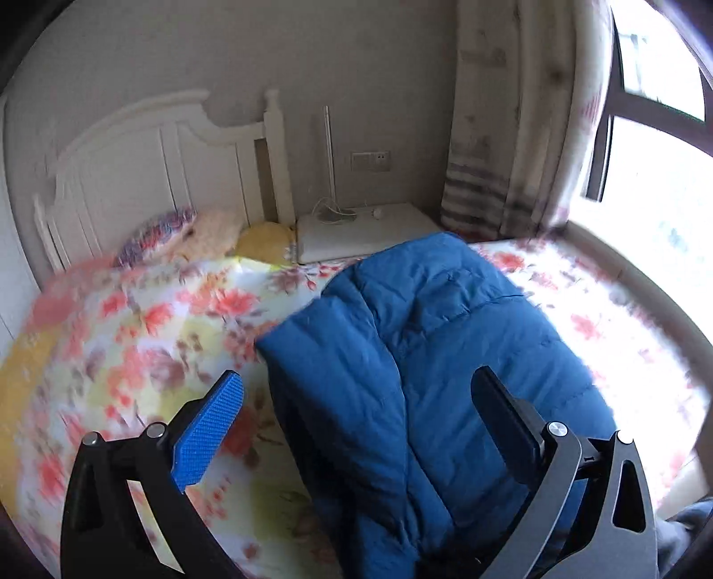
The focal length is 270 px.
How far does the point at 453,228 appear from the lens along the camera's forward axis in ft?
3.19

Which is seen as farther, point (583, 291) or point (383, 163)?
point (383, 163)

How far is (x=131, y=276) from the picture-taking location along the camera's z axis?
37.1 cm

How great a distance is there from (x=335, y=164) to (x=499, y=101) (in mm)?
693

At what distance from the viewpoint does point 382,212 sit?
106.4cm

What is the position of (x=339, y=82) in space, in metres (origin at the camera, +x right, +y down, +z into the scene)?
(-0.084, -0.835, 0.830)

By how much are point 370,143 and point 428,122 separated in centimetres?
27.7

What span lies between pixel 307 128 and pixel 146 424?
1.07 m

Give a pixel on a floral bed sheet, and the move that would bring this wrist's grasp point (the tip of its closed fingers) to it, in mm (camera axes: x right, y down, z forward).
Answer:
(156,320), offset (-287, 0, 175)

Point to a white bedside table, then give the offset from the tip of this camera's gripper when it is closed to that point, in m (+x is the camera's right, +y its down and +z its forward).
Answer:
(370,227), offset (0.034, -0.282, 0.833)

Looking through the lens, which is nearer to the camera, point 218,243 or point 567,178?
point 567,178

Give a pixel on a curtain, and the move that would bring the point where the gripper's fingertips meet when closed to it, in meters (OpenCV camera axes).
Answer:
(513, 133), offset (0.488, -0.556, 0.535)

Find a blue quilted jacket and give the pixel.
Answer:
(446,356)

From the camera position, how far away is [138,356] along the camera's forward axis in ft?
0.83

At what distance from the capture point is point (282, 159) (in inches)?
37.22

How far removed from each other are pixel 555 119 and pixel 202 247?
1074 millimetres

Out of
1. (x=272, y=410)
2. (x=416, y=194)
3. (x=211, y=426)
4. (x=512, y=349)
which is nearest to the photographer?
(x=211, y=426)

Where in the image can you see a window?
(660, 156)

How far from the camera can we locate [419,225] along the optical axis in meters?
0.97

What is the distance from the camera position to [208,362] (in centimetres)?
30.2

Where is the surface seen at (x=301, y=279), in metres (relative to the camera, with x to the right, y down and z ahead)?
(-0.104, -0.028, 0.467)

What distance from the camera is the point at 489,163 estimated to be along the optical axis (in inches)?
32.19

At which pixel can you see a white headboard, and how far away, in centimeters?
(147,165), 78.3 centimeters
